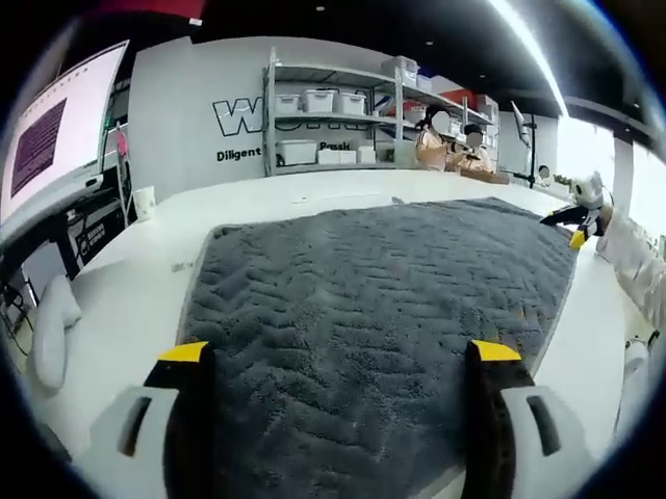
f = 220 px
the metal shelf seen at (333, 116) depth estimate = 77.1 inches
distance camera to the grey wall seen at (198, 94) = 65.6 inches
deeper of the grey towel seen at (385, 301) and the spot at pixel (365, 129) = the spot at pixel (365, 129)
the spot at pixel (498, 242) distance from the grey wall seen at (198, 94) = 114.7 inches
the spot at pixel (513, 164) depth from viewpoint = 146.1 inches
depth at the spot at pixel (439, 409) = 2.9 inches
measured depth of the spot at pixel (315, 63) = 82.9 inches
